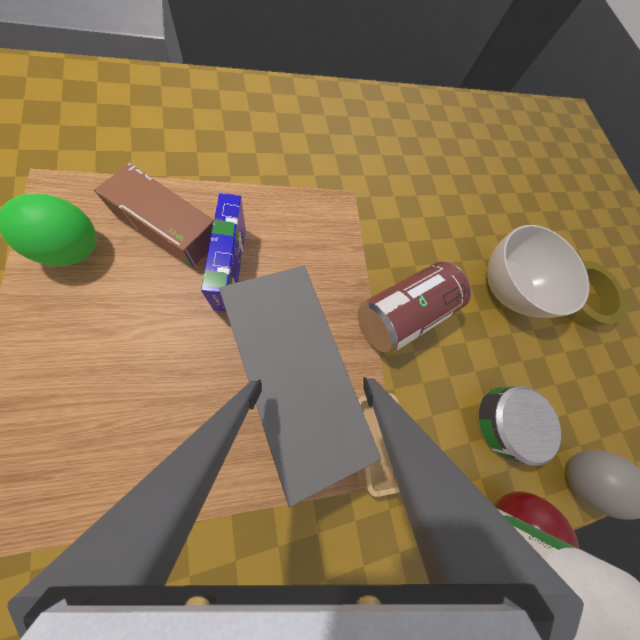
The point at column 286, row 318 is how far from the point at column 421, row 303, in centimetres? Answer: about 14.7 cm
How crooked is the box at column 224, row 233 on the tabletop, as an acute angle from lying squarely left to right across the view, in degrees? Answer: about 88°
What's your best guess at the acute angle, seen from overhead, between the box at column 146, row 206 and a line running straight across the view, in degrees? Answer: about 33°
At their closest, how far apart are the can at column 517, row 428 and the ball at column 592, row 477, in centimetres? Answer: about 3.1 cm
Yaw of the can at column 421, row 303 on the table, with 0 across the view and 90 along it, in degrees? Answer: about 31°
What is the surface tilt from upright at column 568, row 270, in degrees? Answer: about 12°
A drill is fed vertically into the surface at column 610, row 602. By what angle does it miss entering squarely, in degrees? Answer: about 65°
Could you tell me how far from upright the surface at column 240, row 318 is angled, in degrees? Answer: about 90°
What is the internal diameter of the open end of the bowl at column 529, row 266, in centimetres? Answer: about 12.3 cm
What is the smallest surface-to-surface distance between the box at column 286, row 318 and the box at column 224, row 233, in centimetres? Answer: about 0.5 cm
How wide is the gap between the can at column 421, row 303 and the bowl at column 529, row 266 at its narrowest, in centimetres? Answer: about 6.1 cm
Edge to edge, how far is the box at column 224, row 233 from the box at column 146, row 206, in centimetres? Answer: about 0.6 cm
